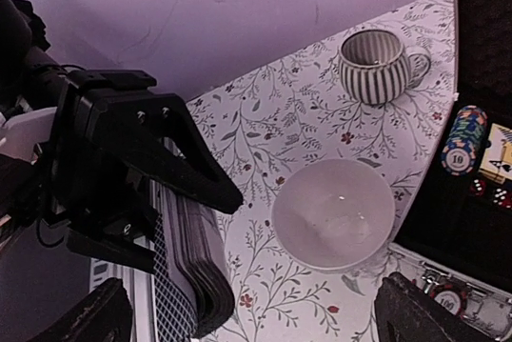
Looking at this frame, should the TCP go left to align with the striped mug? No.
In this wrist-cam shot, is the white bowl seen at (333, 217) right of the fingers? Yes.
Along the gripper's forward direction, how far do the fingertips have left to the striped mug? No need to be exact. 304 mm.
